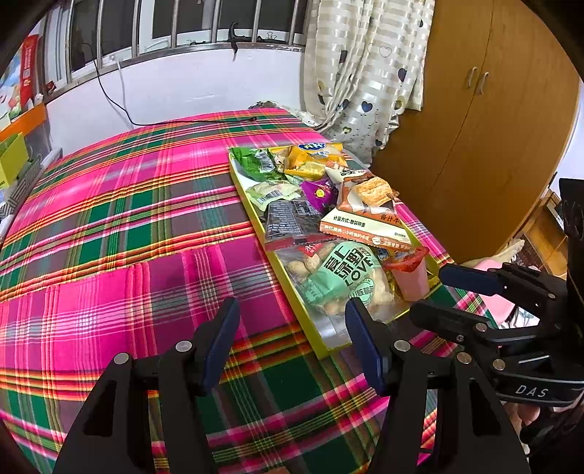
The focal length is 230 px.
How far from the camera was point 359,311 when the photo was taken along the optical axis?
3.89 inches

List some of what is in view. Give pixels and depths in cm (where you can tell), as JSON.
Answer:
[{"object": "pink jelly cup", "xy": [411, 277], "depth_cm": 17.5}, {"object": "plaid cloth", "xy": [128, 219], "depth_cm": 23.5}, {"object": "wooden wardrobe", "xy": [475, 146]}, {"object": "curtain", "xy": [365, 73], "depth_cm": 63.1}, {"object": "orange-brown cracker bag", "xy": [365, 212], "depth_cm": 18.1}, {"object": "yellow-green tray", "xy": [256, 215], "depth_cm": 21.9}]

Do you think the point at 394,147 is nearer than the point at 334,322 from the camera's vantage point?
No

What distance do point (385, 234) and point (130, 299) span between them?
246 mm

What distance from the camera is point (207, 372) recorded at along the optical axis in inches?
2.62

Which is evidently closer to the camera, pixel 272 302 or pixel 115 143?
pixel 272 302

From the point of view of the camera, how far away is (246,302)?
7.50 inches

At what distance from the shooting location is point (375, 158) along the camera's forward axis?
3.484ft

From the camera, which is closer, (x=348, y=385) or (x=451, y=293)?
(x=348, y=385)

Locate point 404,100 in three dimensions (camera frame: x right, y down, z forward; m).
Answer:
(0.496, -0.627, 0.731)

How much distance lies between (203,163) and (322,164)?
0.195 m

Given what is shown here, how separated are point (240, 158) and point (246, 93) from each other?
23.54 inches

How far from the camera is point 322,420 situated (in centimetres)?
13.1

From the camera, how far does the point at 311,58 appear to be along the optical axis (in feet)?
1.899

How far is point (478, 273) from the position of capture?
128 millimetres

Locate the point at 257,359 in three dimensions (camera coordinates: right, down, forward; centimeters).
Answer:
(-2.6, 9.0, 15.9)

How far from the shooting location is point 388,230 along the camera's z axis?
18.5cm

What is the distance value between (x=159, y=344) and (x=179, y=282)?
64 millimetres
